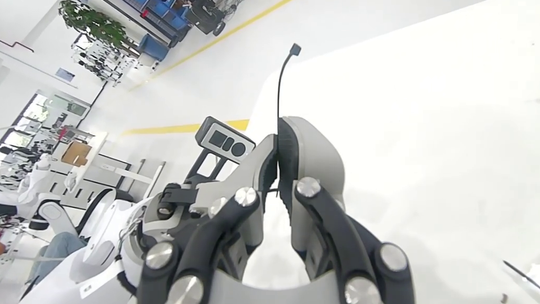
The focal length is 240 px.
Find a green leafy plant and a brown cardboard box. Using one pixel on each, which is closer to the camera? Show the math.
Green leafy plant: pixel (80, 16), depth: about 447.7 cm
Brown cardboard box: pixel (75, 154), depth: about 238.1 cm
Compare the depths: 238.1 < 447.7
Closer: brown cardboard box
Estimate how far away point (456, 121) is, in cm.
30.4
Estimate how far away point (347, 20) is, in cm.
172.9
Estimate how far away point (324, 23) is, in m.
1.900
